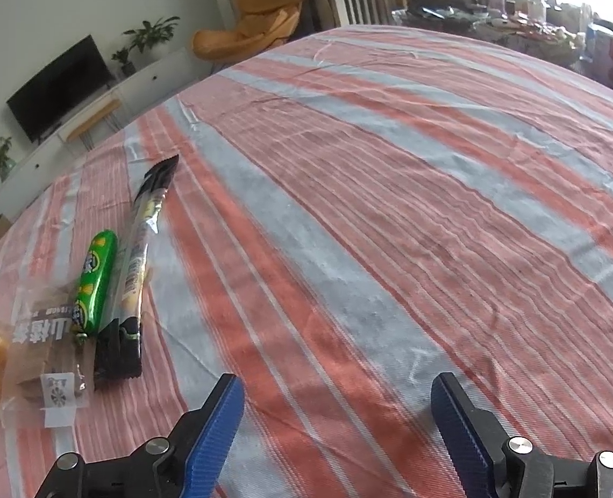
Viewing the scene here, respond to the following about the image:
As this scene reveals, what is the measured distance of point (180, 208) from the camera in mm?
244

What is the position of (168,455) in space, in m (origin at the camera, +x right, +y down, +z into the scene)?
(-0.036, 0.049, 0.066)

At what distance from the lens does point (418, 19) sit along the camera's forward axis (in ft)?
2.019

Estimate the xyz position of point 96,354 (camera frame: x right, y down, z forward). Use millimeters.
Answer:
(-125, 57, 160)

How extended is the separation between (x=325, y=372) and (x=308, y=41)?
2.002 ft

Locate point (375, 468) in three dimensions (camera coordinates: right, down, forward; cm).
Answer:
(2.4, 7.7, 9.7)

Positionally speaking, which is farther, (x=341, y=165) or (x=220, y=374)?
(x=341, y=165)

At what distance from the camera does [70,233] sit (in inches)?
11.68

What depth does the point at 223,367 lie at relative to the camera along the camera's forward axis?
0.467 ft

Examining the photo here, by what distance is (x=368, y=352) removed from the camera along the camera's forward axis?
0.129 meters

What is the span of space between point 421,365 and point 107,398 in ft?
0.541

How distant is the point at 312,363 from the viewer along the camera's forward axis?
0.436 ft

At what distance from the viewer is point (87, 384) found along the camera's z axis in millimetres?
157

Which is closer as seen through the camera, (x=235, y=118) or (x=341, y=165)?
(x=341, y=165)

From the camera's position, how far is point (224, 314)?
163mm

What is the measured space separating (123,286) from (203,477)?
0.481 feet

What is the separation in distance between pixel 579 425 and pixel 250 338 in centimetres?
14.9

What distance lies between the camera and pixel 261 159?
10.13 inches

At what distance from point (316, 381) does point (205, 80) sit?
0.568 meters

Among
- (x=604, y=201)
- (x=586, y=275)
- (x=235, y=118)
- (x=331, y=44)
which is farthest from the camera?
(x=331, y=44)

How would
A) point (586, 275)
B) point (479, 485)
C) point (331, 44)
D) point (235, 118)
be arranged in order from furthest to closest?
point (331, 44), point (235, 118), point (586, 275), point (479, 485)

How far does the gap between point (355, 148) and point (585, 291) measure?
0.578 feet

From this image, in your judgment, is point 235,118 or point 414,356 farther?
point 235,118
